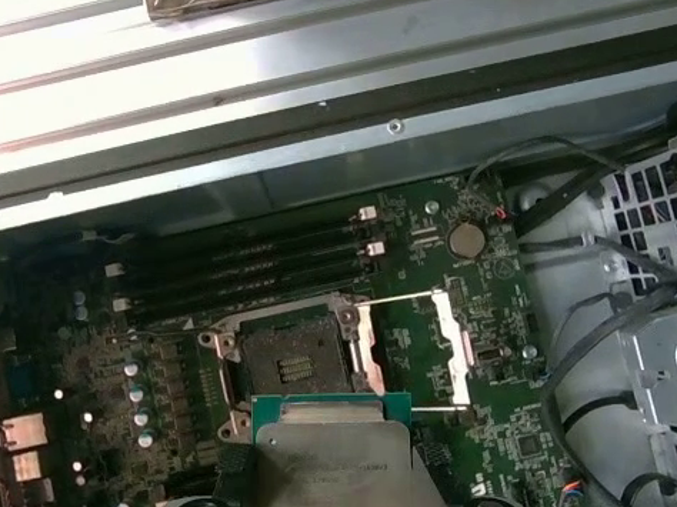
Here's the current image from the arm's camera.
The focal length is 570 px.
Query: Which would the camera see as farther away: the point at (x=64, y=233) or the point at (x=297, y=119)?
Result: The point at (x=64, y=233).
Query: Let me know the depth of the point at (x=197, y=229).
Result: 33.1 cm.
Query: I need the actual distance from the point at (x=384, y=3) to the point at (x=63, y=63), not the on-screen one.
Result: 21.4 cm.
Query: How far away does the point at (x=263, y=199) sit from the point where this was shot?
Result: 29.1 cm.
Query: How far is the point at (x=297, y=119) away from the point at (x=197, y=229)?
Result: 16.3 cm.
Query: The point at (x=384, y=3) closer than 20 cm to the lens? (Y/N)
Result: N.
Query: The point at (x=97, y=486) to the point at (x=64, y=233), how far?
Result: 15.1 cm.
